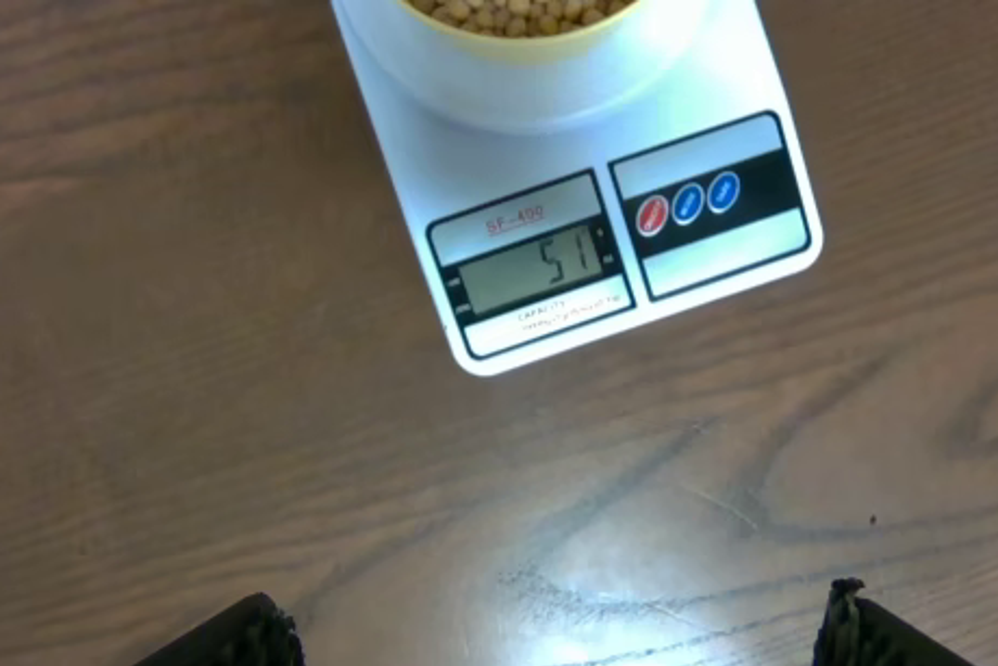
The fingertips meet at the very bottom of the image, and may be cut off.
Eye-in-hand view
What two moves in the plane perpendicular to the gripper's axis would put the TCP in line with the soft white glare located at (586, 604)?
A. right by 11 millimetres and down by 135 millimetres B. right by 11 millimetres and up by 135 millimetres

A

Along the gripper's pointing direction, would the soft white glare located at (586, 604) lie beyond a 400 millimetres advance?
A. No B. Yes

A

